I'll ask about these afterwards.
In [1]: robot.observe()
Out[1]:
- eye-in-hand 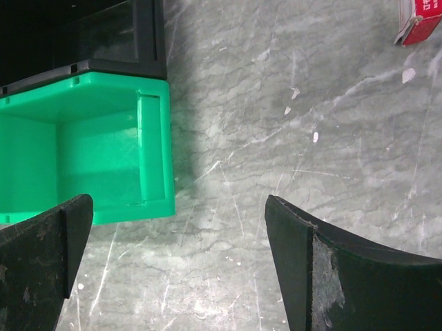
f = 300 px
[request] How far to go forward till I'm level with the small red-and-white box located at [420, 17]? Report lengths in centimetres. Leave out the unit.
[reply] 10.5
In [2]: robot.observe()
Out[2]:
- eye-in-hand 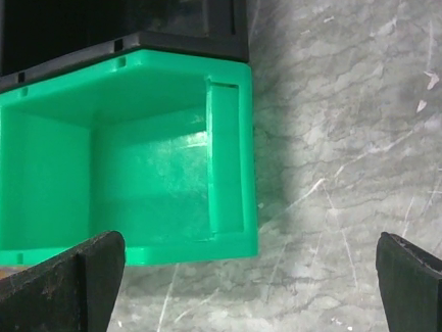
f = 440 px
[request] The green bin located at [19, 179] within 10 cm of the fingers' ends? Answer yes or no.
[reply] No
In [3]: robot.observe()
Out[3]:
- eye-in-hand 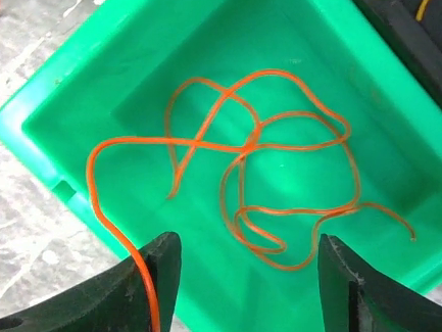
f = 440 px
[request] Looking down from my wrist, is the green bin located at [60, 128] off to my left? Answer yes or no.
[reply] Yes
